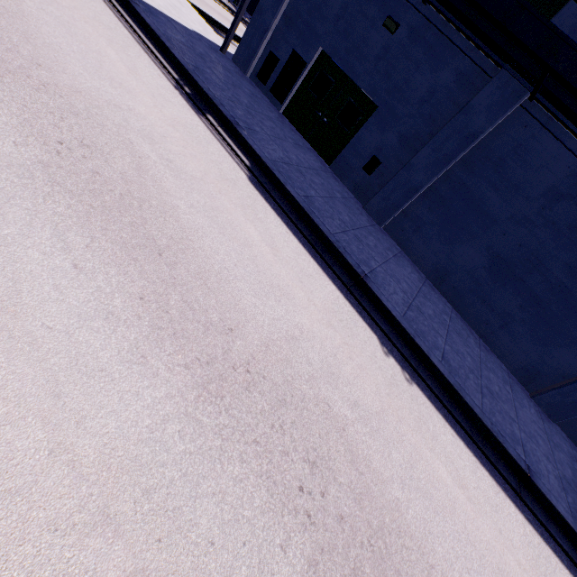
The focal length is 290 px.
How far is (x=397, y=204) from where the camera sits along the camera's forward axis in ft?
31.3

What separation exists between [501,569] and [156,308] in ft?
19.0

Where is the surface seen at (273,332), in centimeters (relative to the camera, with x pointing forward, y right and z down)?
(402, -21, 61)

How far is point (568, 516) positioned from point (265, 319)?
23.4 ft

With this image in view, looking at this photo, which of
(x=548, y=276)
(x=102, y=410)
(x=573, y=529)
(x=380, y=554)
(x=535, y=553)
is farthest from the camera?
(x=548, y=276)

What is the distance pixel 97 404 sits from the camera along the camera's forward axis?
229 cm

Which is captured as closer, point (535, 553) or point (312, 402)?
point (312, 402)

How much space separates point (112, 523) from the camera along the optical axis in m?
1.95

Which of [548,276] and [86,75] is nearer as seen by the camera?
[86,75]

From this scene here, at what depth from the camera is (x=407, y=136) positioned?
911 cm

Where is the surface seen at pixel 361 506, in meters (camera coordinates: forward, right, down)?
(3.23, 0.82, 2.44)

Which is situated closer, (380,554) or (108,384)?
(108,384)

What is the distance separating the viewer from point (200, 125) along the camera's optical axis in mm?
6613

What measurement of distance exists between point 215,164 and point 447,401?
6750mm

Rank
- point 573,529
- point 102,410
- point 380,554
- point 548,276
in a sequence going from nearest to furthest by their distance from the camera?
point 102,410 < point 380,554 < point 573,529 < point 548,276

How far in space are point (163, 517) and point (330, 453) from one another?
6.28ft

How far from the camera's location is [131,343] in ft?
8.97

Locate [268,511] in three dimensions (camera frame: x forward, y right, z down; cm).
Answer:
(259, -18, 201)

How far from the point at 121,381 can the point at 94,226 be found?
1846 mm

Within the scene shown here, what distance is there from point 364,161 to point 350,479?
9.53 m

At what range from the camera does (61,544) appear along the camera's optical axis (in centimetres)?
176

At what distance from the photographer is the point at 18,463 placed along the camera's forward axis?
185 centimetres

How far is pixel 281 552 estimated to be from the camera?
2.47 m
